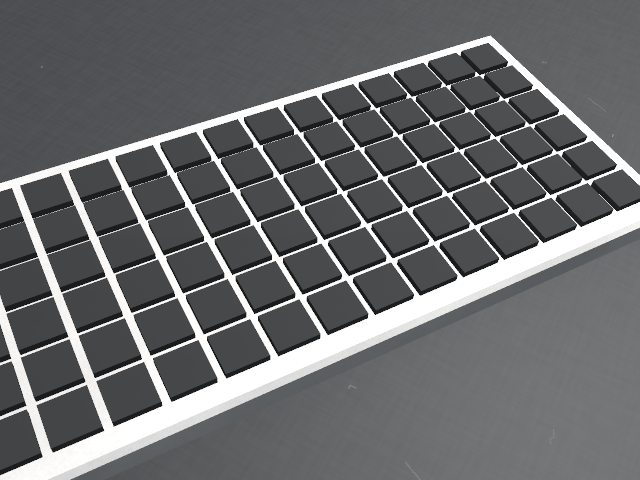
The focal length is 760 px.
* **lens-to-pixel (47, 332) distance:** 254mm
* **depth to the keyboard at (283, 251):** 282mm
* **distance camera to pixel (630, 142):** 356mm
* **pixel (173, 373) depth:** 247mm
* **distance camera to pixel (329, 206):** 297mm
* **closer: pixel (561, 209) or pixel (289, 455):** pixel (289, 455)
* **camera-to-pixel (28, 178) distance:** 302mm
